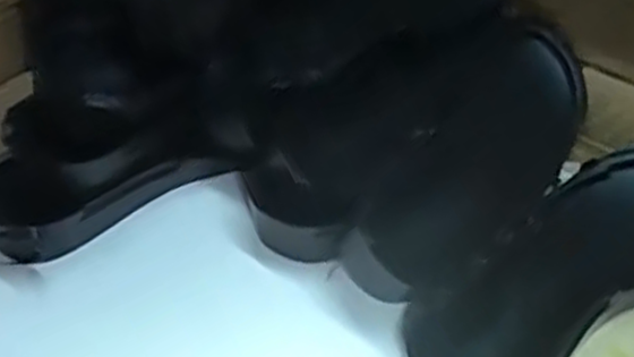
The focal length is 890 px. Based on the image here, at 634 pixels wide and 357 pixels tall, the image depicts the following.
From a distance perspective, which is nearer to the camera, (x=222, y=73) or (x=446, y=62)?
(x=222, y=73)

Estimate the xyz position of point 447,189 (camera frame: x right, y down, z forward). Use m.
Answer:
(0.080, 0.007, 0.548)

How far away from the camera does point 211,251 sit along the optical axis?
553 millimetres

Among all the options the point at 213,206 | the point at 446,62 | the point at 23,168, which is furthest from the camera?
the point at 446,62

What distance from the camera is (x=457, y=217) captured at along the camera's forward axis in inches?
21.16

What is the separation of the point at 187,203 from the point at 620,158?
0.286 meters

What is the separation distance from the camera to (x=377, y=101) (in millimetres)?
588

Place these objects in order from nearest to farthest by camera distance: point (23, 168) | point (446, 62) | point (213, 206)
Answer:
point (23, 168) → point (213, 206) → point (446, 62)

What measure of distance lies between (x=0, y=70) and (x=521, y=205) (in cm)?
37.9

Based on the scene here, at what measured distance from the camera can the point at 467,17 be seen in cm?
67.1

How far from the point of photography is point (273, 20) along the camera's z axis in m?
0.563

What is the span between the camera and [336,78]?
549 mm

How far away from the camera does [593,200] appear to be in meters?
0.583

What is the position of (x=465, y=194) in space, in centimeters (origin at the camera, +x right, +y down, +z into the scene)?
(9.1, 1.0, 55.2)

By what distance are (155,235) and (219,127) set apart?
79 mm

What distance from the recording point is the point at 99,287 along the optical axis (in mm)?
530

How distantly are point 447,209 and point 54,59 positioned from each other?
260mm

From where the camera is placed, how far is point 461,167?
0.564 meters

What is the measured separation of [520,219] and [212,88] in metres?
0.208

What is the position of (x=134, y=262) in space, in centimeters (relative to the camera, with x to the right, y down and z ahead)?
(-11.3, 5.2, 54.4)

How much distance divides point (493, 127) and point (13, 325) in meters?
0.327

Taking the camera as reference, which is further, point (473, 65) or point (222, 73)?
point (473, 65)
